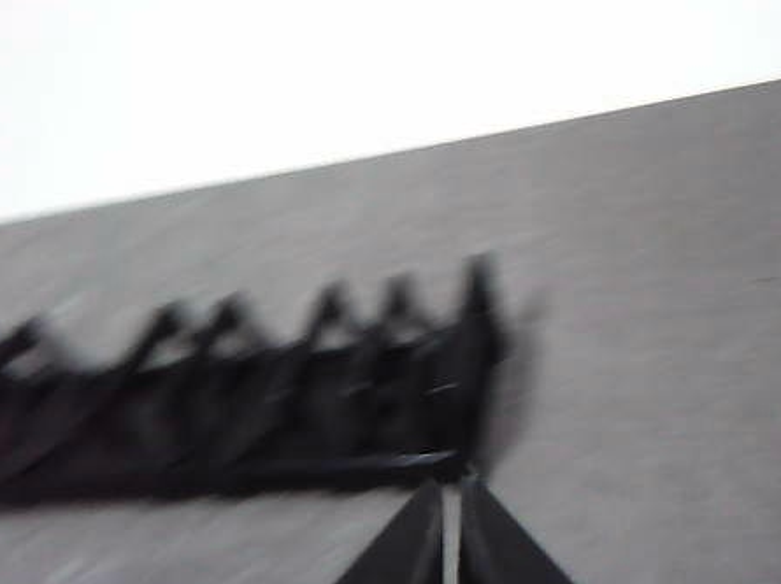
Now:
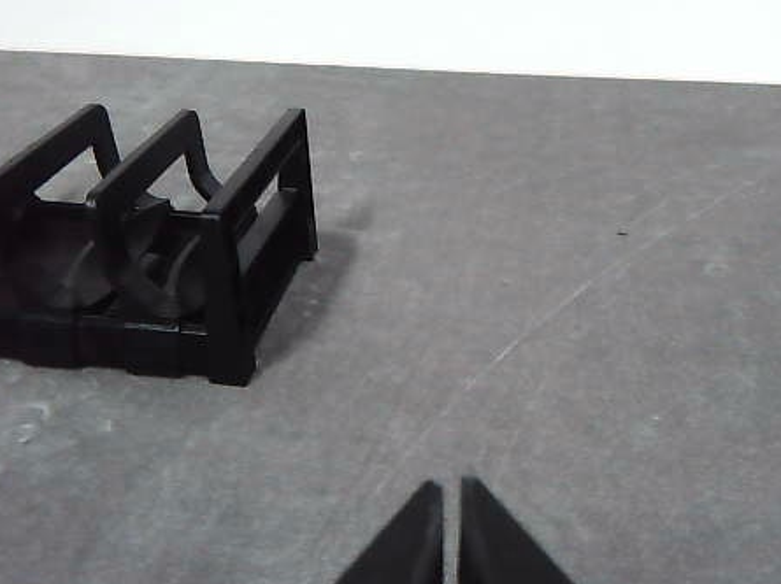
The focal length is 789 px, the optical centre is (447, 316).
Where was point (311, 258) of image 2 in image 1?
[504, 359]
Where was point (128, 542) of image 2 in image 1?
out of view
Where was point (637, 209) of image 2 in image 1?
[777, 248]
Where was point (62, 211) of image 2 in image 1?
[318, 356]
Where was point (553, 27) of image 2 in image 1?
[671, 57]
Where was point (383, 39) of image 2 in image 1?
[518, 105]
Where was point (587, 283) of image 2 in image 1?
[739, 341]
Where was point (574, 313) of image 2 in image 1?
[732, 375]
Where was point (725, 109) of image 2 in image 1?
out of view
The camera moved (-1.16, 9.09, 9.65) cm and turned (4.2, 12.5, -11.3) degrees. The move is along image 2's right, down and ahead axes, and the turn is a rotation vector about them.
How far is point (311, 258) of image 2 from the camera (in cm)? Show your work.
In image 1: (504, 359)
Lens distortion: small
Without the rotation = (504, 359) rotated by (-4.2, -12.5, 11.3) degrees = (316, 411)
Disparity in y = 411 - 258 = 153 px
Pixels from centre = 411 - 316 = 95 px
Depth = (focal length × move down - pixels from centre × move ahead) / disparity = (789 × 9.09 - 95 × 9.65) / 153 = (7172.01 - 916.75) / 153 = 6255.26 / 153 = 40.9 cm
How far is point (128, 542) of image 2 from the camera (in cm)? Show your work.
In image 1: out of view, so can't triangulate
Estimated depth ≈ 25.9 cm
